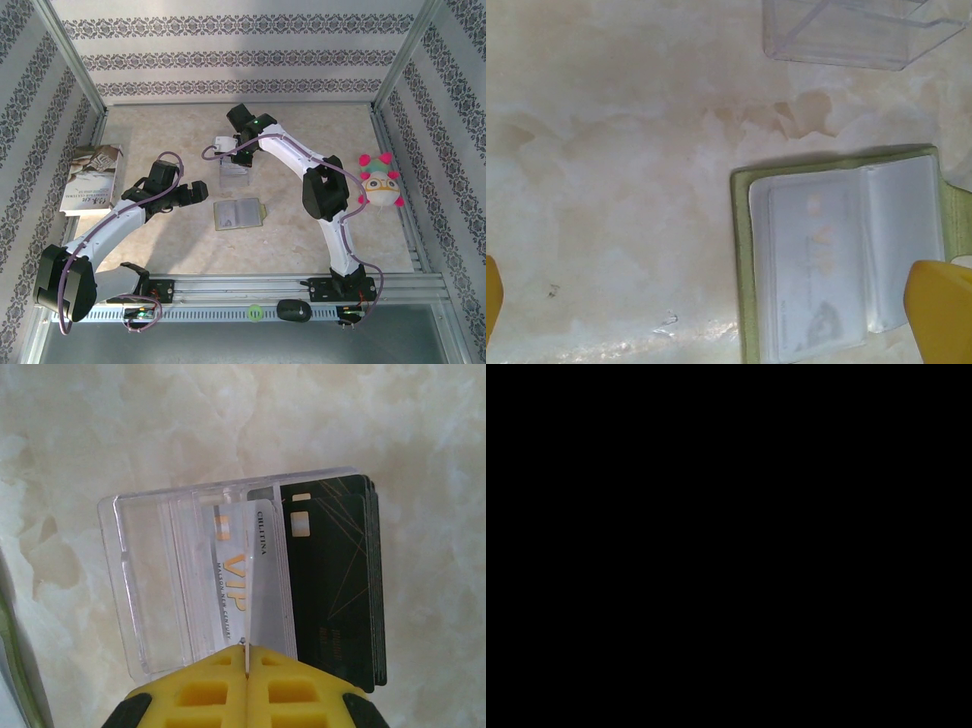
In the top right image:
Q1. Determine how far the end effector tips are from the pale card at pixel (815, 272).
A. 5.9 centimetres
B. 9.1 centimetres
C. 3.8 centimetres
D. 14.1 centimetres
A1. D. 14.1 centimetres

